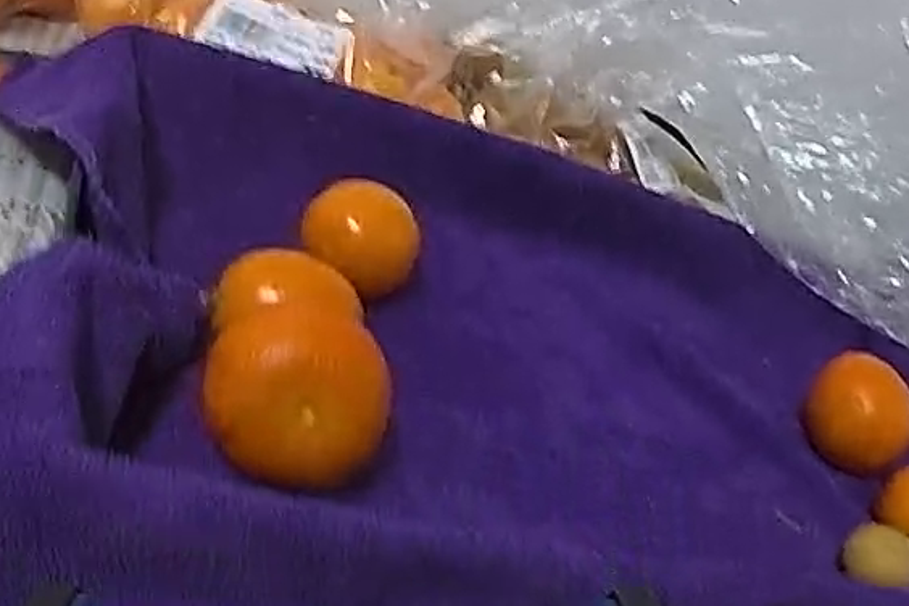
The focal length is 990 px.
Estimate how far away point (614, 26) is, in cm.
42.4
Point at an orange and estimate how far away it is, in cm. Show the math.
Location: (294, 386)
Edges: (202, 396), (390, 396)
Size in the image = 390 − 202 = 188 px
Actual size ≈ 4.0 cm
Distance from the camera = focal length × actual size / size in the image = 990 × 4.0 / 188 = 21.1 cm
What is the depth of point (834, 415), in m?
0.317
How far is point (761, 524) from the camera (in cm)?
27.6
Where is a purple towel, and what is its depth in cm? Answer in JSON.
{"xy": [598, 356], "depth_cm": 32.0}
